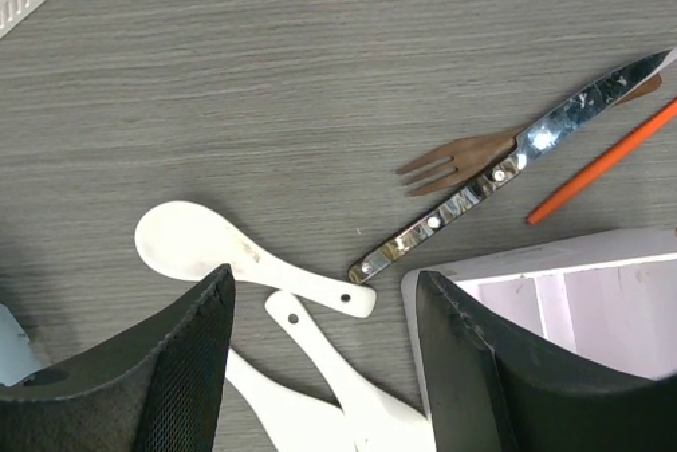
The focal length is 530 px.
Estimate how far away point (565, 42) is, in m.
0.310
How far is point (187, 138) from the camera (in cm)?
30.6
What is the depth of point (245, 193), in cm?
30.7
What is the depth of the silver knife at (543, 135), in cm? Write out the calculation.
True size ~ 22.0 cm
Opposite edges: (349, 277), (658, 52)
Size in the image = sqrt((658 - 349)**2 + (277 - 52)**2) = 382 px
Depth = focal length * true size / size in the image = 530 * 22.0 / 382 = 30.5 cm
